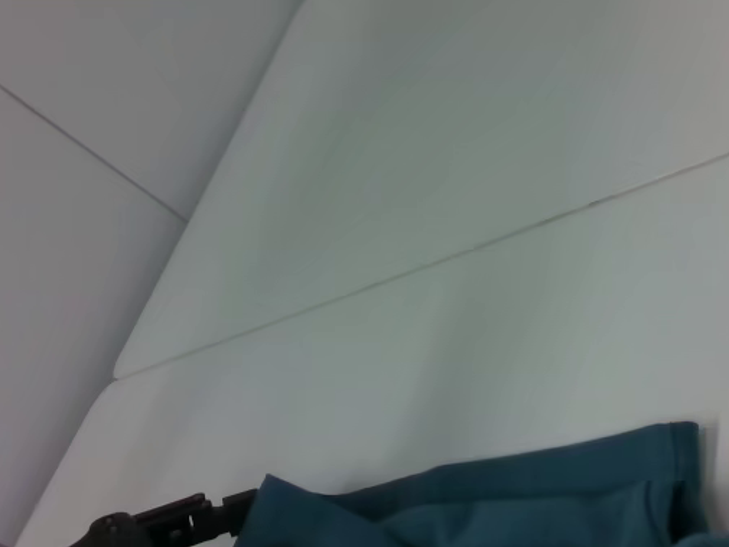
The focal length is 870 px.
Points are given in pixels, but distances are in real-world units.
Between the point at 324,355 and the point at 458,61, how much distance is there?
0.255m

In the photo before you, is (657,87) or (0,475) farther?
(0,475)

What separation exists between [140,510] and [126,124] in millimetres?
492

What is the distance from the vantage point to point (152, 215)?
0.981 m

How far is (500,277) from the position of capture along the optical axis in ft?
1.482

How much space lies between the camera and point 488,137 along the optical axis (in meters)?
0.551

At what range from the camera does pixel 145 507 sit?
2.054 feet

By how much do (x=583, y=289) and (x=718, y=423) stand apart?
0.351ft

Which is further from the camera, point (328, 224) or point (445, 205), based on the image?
point (328, 224)

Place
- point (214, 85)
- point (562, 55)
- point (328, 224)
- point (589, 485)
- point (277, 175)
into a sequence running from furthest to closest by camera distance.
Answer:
1. point (214, 85)
2. point (277, 175)
3. point (328, 224)
4. point (562, 55)
5. point (589, 485)

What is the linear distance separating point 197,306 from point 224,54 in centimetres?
41.0

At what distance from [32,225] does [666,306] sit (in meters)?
0.713

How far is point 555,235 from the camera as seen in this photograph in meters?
0.437

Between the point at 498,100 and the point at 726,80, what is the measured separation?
18.5cm

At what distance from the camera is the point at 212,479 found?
57.0 cm

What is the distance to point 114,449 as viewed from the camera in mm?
741

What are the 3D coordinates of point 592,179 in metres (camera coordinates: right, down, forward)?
(0.115, -0.047, 0.440)

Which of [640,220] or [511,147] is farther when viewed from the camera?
[511,147]

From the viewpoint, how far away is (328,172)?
0.732m

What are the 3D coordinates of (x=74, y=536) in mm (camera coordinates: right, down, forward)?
(-227, 206, 697)

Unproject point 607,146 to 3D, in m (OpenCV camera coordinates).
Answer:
(0.124, -0.065, 0.447)

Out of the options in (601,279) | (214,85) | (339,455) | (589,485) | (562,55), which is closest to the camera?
(589,485)

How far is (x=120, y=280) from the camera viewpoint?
944 mm
